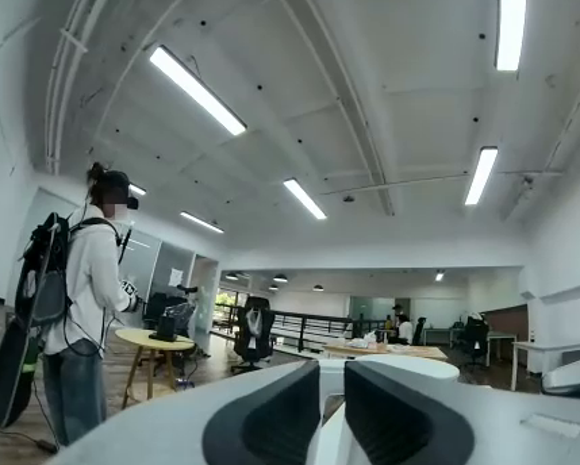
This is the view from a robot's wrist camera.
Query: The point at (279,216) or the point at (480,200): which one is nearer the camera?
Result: The point at (480,200).
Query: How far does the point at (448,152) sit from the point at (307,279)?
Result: Approx. 4.85 m.
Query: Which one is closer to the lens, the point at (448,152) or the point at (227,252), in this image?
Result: The point at (448,152).
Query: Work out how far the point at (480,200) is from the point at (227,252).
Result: Approx. 6.67 m.
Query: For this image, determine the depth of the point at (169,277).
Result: Approx. 5.04 m.
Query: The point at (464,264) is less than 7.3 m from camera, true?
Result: Yep.
